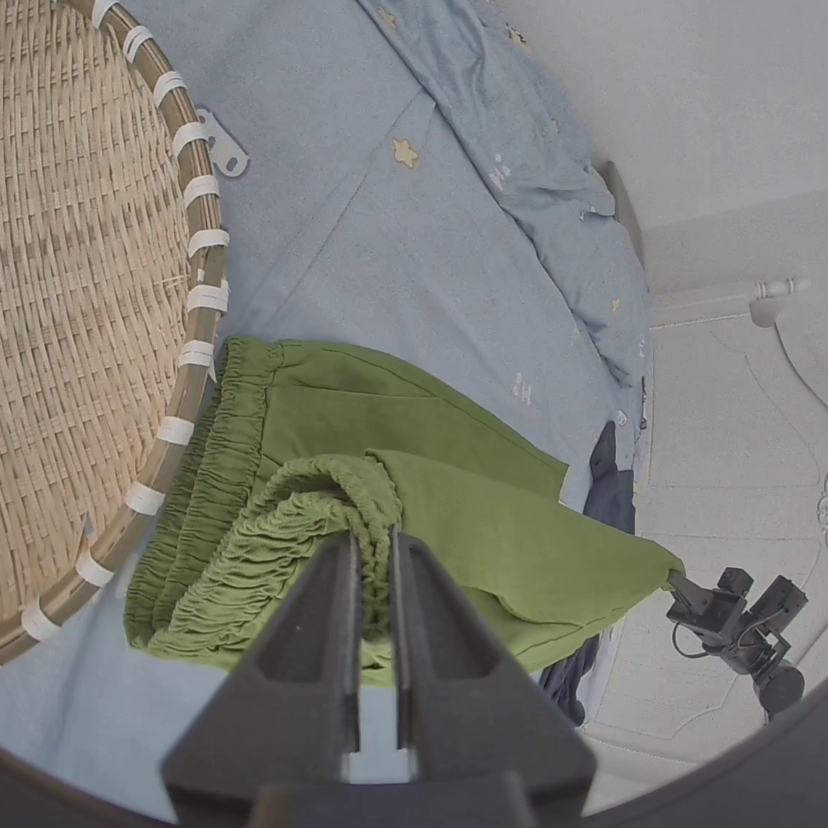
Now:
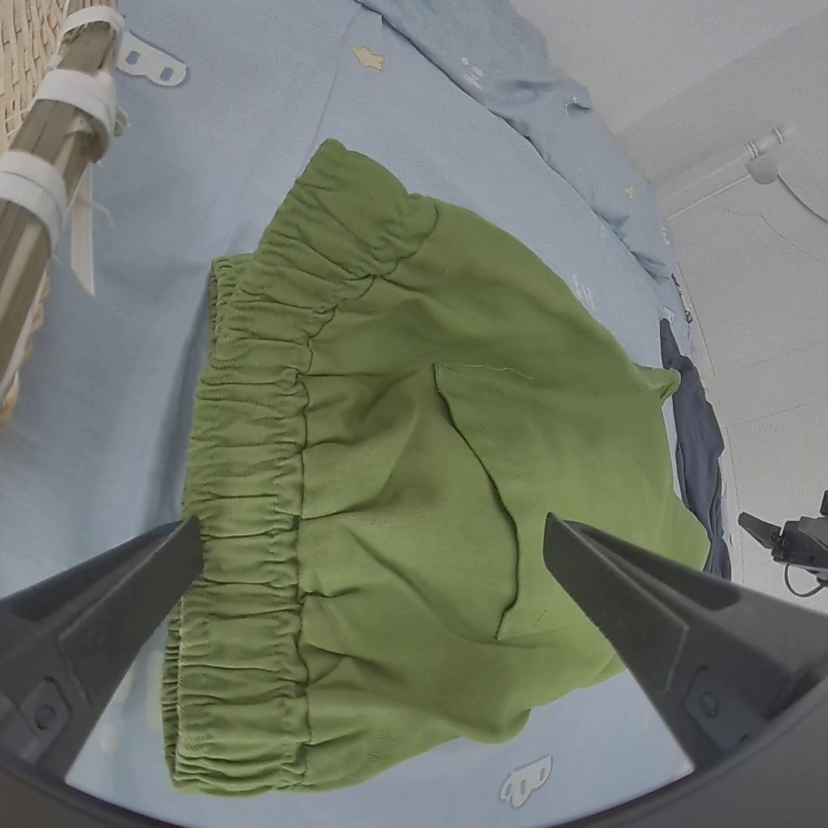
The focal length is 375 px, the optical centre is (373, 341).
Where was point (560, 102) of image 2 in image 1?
[576, 211]
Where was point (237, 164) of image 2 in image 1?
[264, 258]
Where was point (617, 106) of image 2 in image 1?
[653, 206]
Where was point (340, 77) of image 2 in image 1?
[371, 176]
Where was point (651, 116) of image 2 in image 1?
[681, 226]
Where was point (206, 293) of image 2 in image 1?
[219, 355]
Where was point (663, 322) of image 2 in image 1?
[610, 425]
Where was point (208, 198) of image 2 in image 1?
[237, 284]
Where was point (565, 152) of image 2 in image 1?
[563, 258]
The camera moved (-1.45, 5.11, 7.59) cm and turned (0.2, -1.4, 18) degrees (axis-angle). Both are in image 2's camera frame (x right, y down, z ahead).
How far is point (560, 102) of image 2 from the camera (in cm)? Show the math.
Same point in image 1: (576, 211)
Lens distortion: too large to triangulate
Estimated depth ≈ 45.2 cm
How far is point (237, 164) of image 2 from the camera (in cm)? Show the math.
Same point in image 1: (264, 258)
Lens distortion: too large to triangulate
Estimated depth ≈ 15.4 cm
